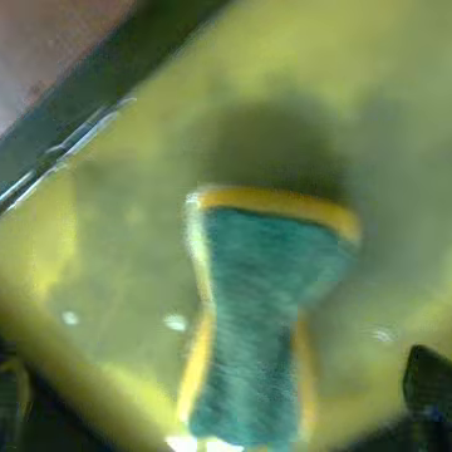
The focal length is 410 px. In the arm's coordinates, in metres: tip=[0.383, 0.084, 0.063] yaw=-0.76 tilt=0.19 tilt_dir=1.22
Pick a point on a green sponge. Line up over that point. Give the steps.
Green sponge: pixel (261, 301)
Going straight down, the gripper lands at: (224, 294)
Offset right in the picture ≈ 0.012 m
Offset up in the picture ≈ -0.001 m
Picture right, in the arm's axes = (cos(yaw), sin(yaw)) = (cos(-0.76), sin(-0.76)) = (0.725, -0.689)
Picture up, in the arm's axes = (-sin(yaw), cos(yaw)) = (0.689, 0.725)
Move = offset right × picture right + offset up × picture up = 0.012 × (0.725, -0.689) + (-0.001) × (0.689, 0.725) = (0.008, -0.009) m
Target = tip + move = (0.383, 0.084) + (0.008, -0.009) = (0.391, 0.075) m
Distance to move = √(0.008² + (-0.009)²) = 0.012 m
Already lined up (within 0.02 m)? 0.012 < 0.02, so yes
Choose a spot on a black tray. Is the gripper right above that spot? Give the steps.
Black tray: pixel (4, 188)
Going straight down, the gripper lands at: (224, 294)
Offset right in the picture ≈ -0.081 m
Offset up in the picture ≈ 0.031 m
Picture right, in the arm's axes = (cos(yaw), sin(yaw)) = (cos(-0.76), sin(-0.76)) = (0.725, -0.689)
Picture up, in the arm's axes = (-sin(yaw), cos(yaw)) = (0.689, 0.725)
Move = offset right × picture right + offset up × picture up = -0.081 × (0.725, -0.689) + 0.031 × (0.689, 0.725) = (-0.037, 0.078) m
Target = tip + move = (0.383, 0.084) + (-0.037, 0.078) = (0.346, 0.162) m
Distance to move = √((-0.037)² + 0.078²) = 0.086 m
Lined up (within 0.02 m)? 0.086 ≥ 0.02, so no
